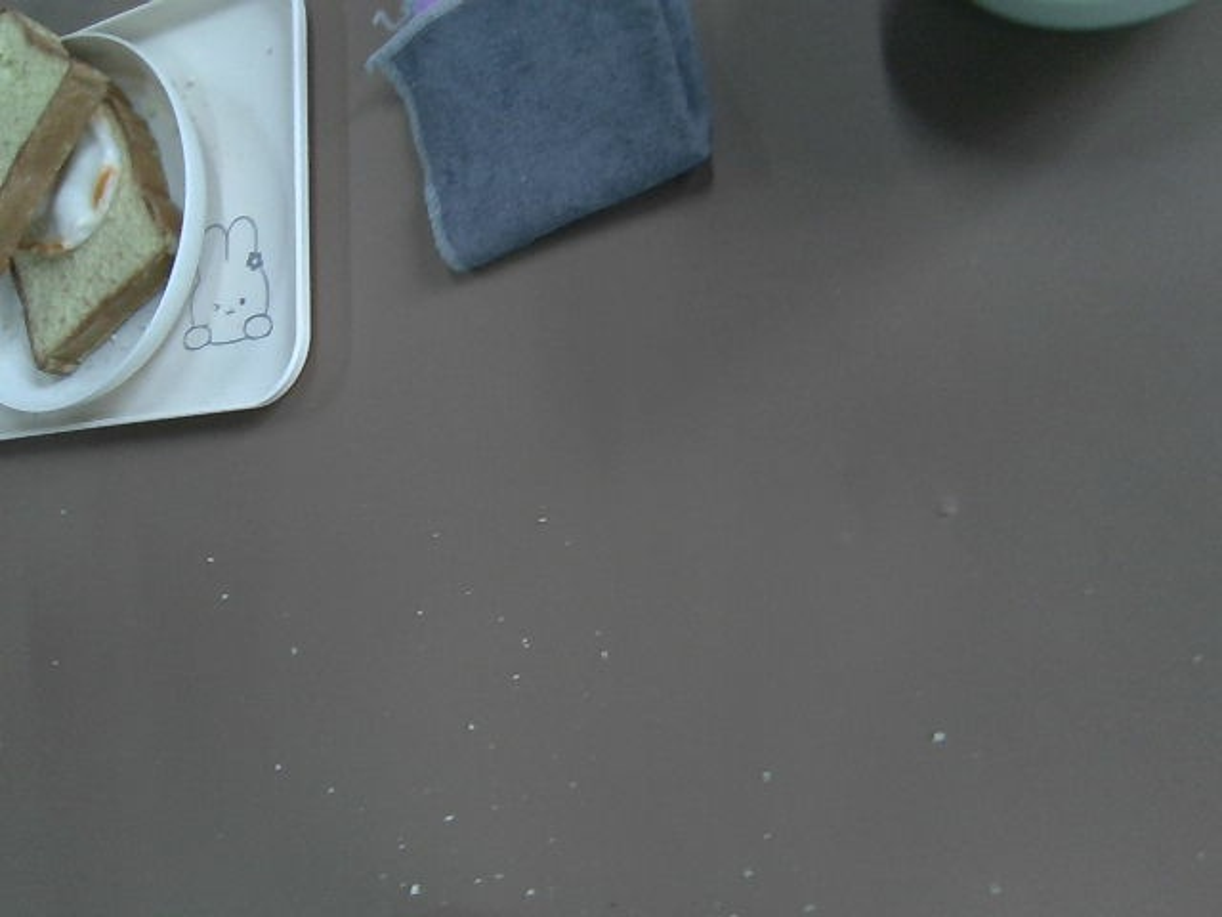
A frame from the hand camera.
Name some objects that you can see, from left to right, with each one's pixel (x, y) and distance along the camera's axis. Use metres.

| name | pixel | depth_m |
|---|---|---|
| white bowl | [23, 386] | 0.507 |
| bread slice | [48, 98] | 0.435 |
| bread slice | [73, 300] | 0.463 |
| white tray | [239, 67] | 0.451 |
| blue cloth | [529, 119] | 0.369 |

